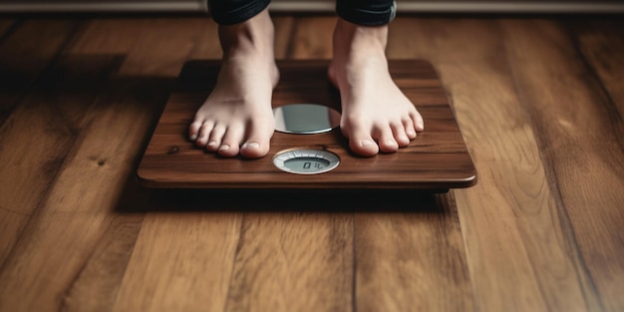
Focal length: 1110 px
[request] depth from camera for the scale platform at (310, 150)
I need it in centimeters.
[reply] 114
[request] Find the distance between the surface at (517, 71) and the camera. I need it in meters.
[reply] 1.39
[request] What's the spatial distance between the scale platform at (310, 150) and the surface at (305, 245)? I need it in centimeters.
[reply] 12
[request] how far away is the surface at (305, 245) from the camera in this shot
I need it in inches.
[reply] 42
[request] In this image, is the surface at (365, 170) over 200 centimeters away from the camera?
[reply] no
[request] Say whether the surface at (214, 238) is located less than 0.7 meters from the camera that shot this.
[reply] no
